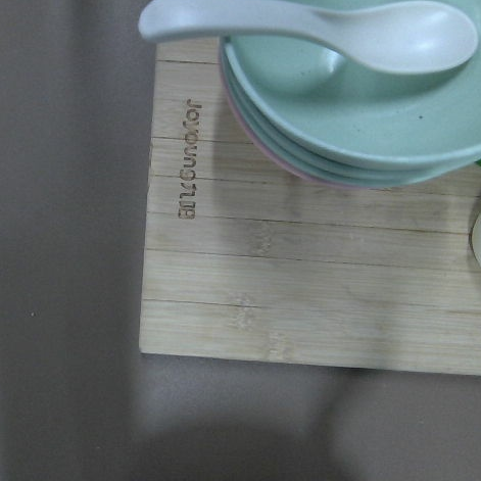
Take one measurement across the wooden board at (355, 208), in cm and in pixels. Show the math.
Real size ≈ 19.5 cm
Endpoints: (148, 195), (474, 217)
Apparent size = √((474 - 148)² + (217 - 195)²) = 327 px
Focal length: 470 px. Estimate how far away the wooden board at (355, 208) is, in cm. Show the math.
Distance = focal length × real size / apparent size = 470 × 19.5 / 327 = 28.0 cm
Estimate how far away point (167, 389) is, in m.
0.302
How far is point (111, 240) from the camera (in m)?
0.297
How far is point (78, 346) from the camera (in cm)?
30.1
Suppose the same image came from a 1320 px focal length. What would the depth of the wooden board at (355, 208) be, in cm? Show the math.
Distance = focal length × real size / apparent size = 1320 × 19.5 / 327 = 78.7 cm
